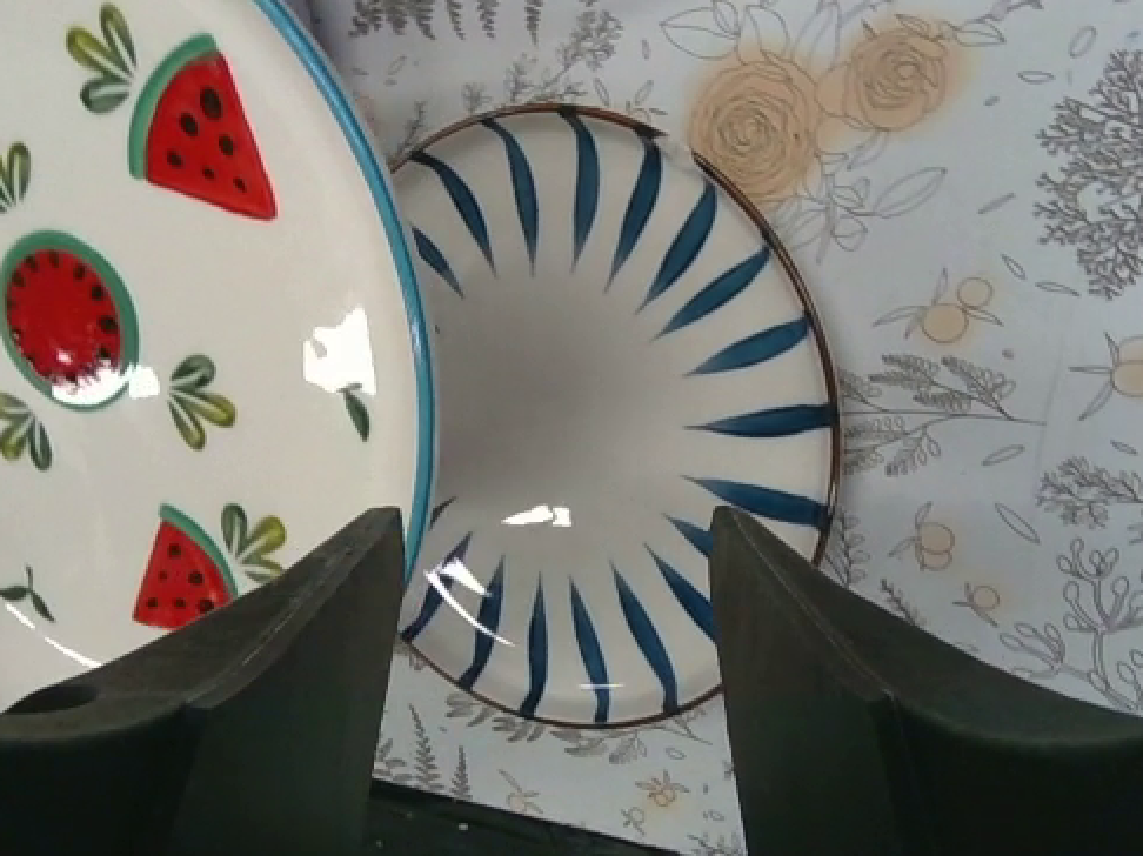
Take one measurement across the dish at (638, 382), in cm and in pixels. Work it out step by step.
Actual size ≈ 19.3 cm
Opposite edges: (613, 115), (622, 724)
Size in the image = √((622 - 613)² + (724 - 115)²) = 609 px
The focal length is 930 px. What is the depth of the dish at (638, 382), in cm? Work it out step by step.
Depth = focal length · actual size / size in the image = 930 · 19.3 / 609 = 29.5 cm
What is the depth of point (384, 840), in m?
0.392
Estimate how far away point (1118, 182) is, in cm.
22.4
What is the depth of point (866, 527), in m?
0.268
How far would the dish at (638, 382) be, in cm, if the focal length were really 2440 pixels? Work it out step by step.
Depth = focal length · actual size / size in the image = 2440 · 19.3 / 609 = 77.3 cm
